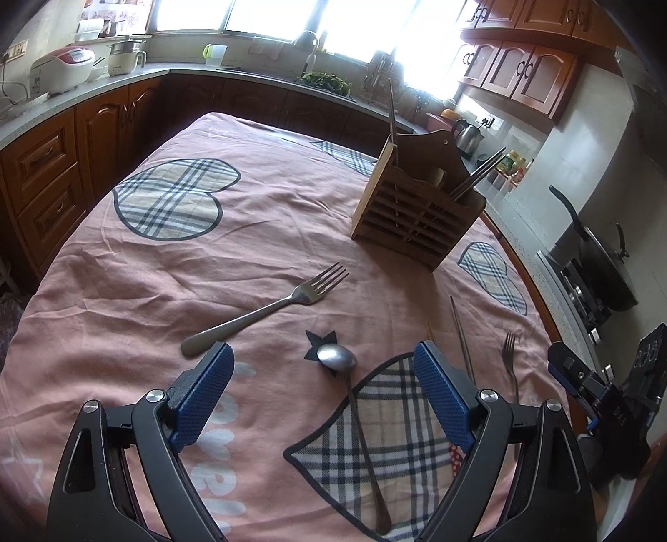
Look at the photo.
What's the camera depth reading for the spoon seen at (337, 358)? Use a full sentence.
Relative to the camera, the spoon seen at (337, 358) sits at a depth of 21.0 centimetres.
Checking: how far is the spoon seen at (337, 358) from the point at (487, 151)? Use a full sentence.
The spoon seen at (337, 358) and the point at (487, 151) sit about 171.2 centimetres from each other.
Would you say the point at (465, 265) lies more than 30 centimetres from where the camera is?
yep
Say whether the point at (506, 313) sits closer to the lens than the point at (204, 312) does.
nope
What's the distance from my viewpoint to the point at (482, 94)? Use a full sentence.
The depth of the point at (482, 94) is 113.3 centimetres.
